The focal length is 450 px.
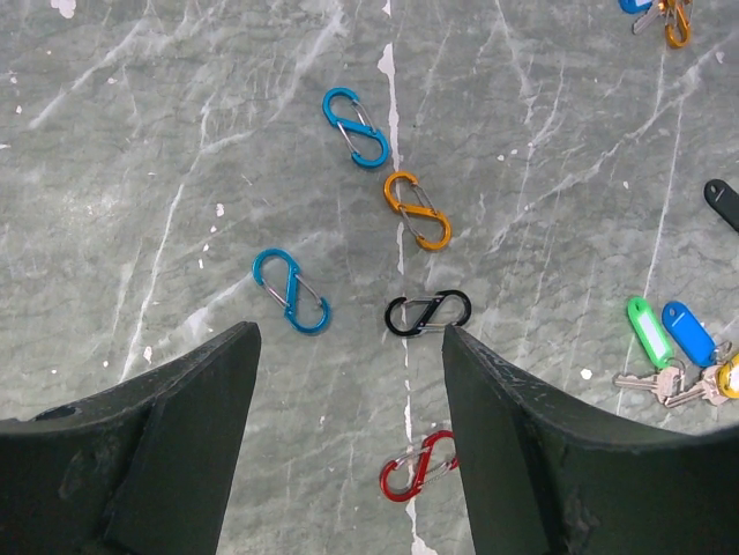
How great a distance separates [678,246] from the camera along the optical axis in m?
0.307

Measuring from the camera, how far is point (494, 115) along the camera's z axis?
0.945 feet

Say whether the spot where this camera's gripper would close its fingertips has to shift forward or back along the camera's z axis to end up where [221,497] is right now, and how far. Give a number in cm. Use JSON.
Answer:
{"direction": "back", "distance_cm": 3.4}

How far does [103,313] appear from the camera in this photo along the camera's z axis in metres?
0.225

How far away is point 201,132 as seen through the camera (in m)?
0.246

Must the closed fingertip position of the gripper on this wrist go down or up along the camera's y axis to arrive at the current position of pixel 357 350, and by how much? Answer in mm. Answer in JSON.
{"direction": "down", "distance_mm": 20}

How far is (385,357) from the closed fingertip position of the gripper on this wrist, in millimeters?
108

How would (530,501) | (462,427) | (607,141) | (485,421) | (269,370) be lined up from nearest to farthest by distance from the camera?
(530,501)
(485,421)
(462,427)
(269,370)
(607,141)

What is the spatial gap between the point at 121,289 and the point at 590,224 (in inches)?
11.08

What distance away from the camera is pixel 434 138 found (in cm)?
27.7

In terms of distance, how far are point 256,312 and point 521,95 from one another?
218 mm

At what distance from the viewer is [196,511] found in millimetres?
99

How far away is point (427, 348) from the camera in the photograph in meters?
0.260

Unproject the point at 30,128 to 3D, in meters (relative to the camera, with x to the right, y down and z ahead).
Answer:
(-0.172, -0.077, 0.228)

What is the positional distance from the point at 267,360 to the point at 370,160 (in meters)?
0.128

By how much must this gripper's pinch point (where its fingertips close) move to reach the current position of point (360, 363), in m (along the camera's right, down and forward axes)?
(-0.005, 0.027, 0.101)

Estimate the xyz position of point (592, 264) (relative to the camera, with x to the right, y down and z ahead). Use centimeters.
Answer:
(14.5, -1.1, 29.1)

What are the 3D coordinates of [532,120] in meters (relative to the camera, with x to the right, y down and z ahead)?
(0.108, -0.104, 0.294)

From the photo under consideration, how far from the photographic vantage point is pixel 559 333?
0.279m

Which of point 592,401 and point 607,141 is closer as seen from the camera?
point 592,401

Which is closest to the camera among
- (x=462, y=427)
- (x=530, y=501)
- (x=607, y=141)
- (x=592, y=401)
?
(x=530, y=501)

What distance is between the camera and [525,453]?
0.230 ft

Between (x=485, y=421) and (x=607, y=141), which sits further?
(x=607, y=141)

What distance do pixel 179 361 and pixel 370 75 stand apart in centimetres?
22.3

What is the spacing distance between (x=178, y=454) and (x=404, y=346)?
0.583 feet

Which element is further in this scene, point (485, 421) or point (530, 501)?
point (485, 421)

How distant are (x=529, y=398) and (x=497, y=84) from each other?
0.259 m
